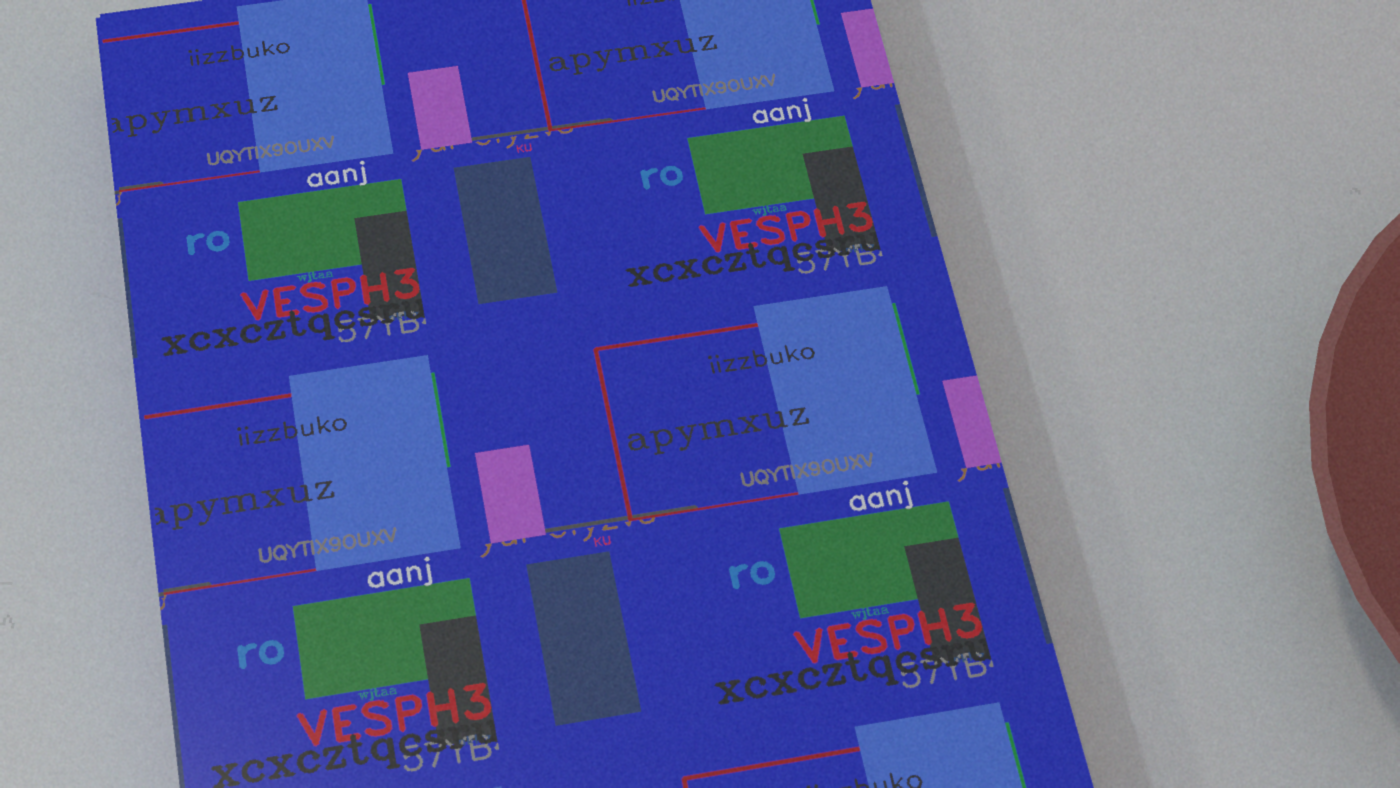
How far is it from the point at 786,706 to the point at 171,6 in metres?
0.19

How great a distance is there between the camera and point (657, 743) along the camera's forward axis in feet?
1.60

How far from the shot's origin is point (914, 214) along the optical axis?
1.789ft

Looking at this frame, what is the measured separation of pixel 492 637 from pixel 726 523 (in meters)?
0.05

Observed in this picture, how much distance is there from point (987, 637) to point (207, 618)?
0.14 meters

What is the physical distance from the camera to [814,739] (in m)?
0.49

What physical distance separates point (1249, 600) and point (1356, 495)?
0.093ft

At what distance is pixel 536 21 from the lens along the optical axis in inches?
22.31

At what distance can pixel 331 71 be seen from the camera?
0.56m

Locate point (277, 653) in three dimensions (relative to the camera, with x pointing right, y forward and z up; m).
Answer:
(-0.073, 0.495, -0.045)

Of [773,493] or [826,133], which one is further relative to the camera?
[826,133]

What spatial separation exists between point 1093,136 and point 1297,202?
1.67 inches

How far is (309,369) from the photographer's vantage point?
20.64 inches

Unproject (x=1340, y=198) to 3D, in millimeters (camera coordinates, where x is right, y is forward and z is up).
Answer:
(127, 570, 39)

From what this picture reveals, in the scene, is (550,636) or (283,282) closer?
(550,636)

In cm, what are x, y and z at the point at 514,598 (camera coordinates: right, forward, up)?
(-3.2, 50.1, -3.6)

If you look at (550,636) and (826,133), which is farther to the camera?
(826,133)

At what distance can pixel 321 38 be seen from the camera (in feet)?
1.85

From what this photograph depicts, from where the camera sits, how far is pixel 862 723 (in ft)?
1.61

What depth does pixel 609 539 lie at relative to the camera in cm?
50.8

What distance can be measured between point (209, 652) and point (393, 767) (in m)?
0.04
